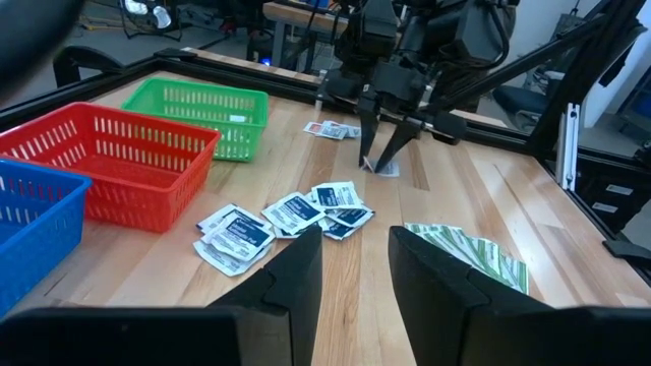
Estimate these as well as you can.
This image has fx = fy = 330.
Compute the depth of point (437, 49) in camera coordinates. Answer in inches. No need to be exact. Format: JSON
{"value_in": 15}
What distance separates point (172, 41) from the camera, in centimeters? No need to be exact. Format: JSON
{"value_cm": 352}
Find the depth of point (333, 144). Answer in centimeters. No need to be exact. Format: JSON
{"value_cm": 49}
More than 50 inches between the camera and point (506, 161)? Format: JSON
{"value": false}
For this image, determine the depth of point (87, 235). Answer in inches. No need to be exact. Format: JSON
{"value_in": 11}
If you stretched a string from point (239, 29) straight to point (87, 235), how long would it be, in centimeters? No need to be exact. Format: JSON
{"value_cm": 409}
